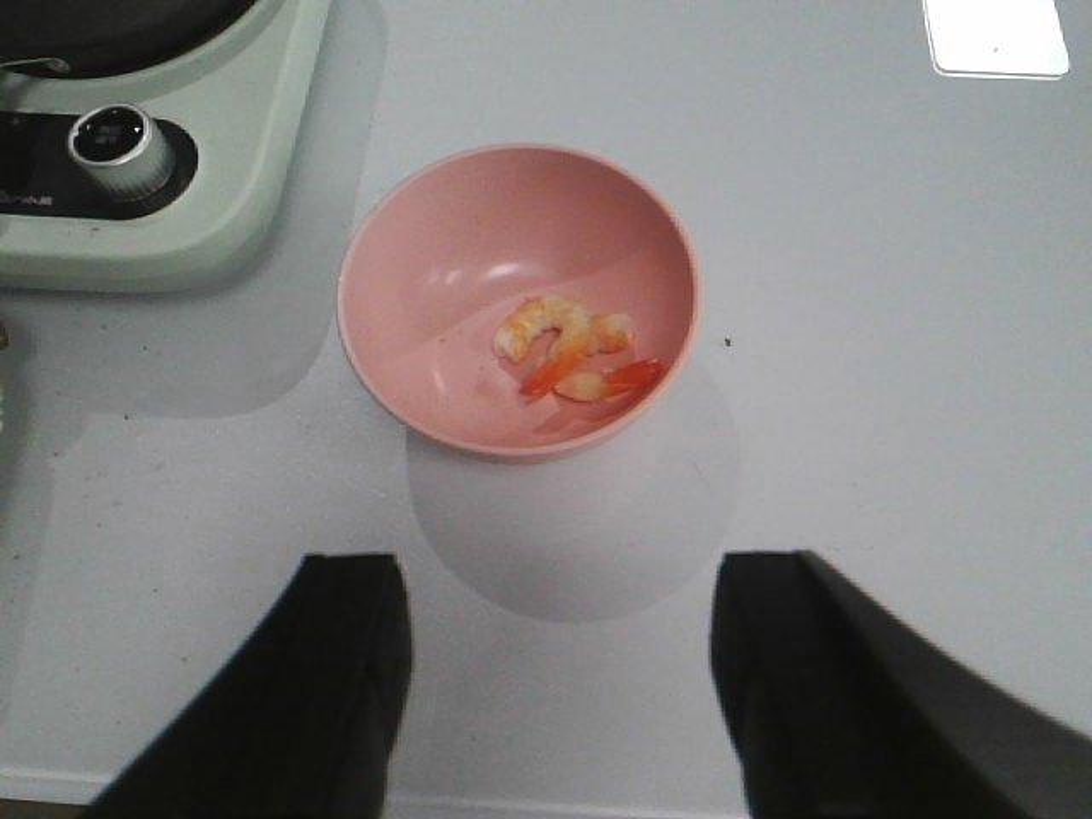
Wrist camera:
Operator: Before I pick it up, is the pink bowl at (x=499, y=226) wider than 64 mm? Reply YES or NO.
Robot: YES
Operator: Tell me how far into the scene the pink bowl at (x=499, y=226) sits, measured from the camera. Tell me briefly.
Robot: The camera sees the pink bowl at (x=499, y=226) at a depth of 359 mm.
